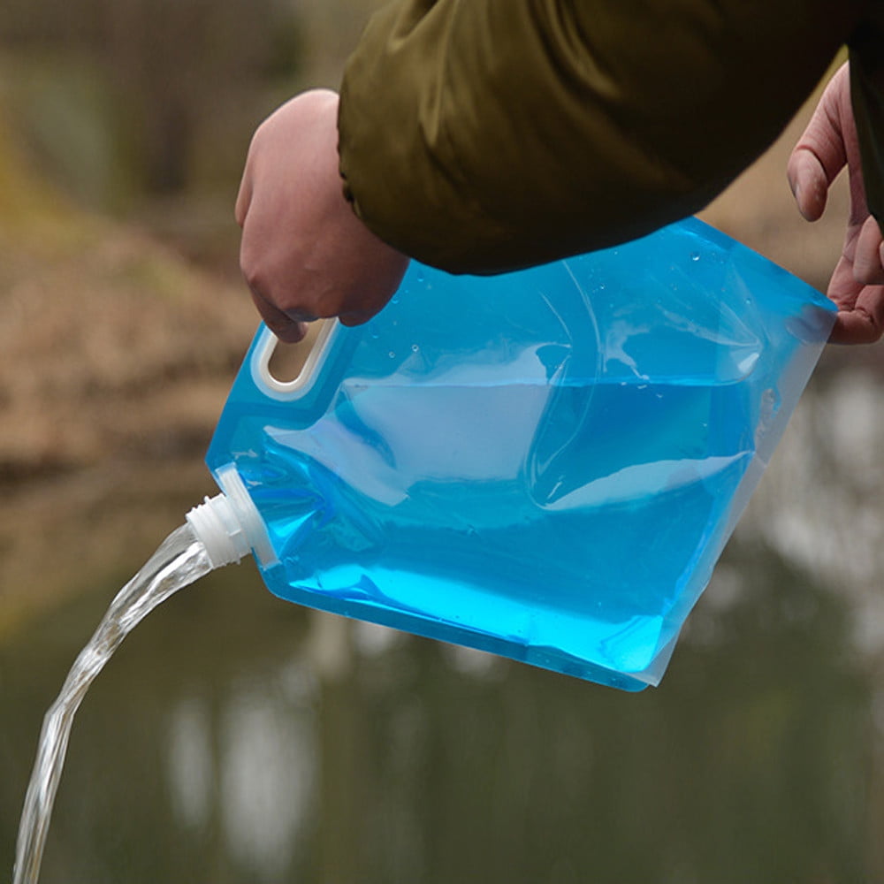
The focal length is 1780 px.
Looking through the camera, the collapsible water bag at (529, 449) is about 0.872 m away.
